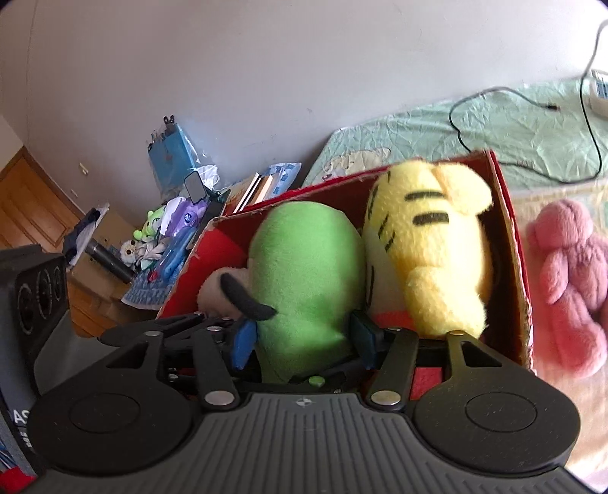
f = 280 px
1. Roughly how far is pixel 124,338 from the open red cardboard box near 510,236 in the actual scene? Tell me briefly.
About 8.6 inches.
2. what is distance of the green plush near 304,274 to the camera
Tell me briefly.
That's 5.5 inches.
3. How far from the camera would you say the yellow striped tiger plush is? Tell me briefly.
Looks like 4.3 inches.
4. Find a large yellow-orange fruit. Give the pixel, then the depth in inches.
I can't see the large yellow-orange fruit here.
